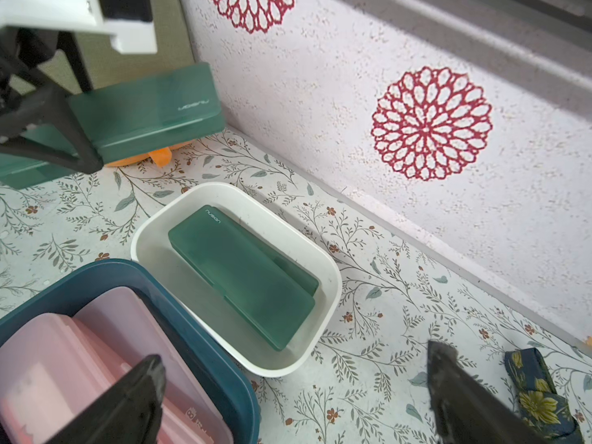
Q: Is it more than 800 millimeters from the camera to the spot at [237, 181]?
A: no
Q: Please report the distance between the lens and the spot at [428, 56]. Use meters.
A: 0.368 meters
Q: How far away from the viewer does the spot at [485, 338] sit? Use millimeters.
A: 424 millimeters
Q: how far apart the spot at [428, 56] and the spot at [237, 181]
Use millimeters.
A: 348 millimeters
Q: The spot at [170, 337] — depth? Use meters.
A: 0.328 meters
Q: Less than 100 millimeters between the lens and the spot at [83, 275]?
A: no
